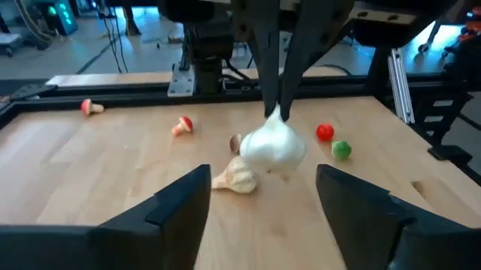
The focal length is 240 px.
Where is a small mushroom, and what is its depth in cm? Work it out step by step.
Location: (184, 127)
Opposite edges: (173, 127), (192, 122)
Apparent span = √((192 − 173)² + (127 − 122)²) = 20 px
Actual span ≈ 3.3 cm
Depth = focal length × actual span / apparent span = 240 × 3.3 / 20 = 39.6 cm
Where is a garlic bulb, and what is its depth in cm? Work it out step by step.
Location: (236, 179)
Opposite edges: (224, 170), (246, 192)
Apparent span = √((246 − 224)² + (192 − 170)²) = 31 px
Actual span ≈ 3.8 cm
Depth = focal length × actual span / apparent span = 240 × 3.8 / 31 = 29.4 cm
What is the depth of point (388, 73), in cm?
49.4
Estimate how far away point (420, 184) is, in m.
0.33
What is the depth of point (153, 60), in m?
3.08
